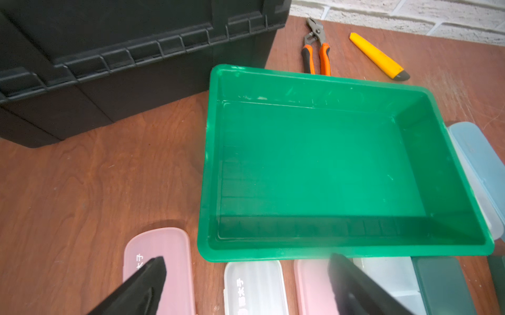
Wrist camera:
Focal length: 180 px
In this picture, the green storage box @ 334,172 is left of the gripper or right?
Right.
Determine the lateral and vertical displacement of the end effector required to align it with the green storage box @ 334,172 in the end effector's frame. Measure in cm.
Right 14.0 cm, down 5.7 cm.
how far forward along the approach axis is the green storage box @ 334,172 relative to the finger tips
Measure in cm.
About 18.9 cm.
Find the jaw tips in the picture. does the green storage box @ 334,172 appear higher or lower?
Higher.
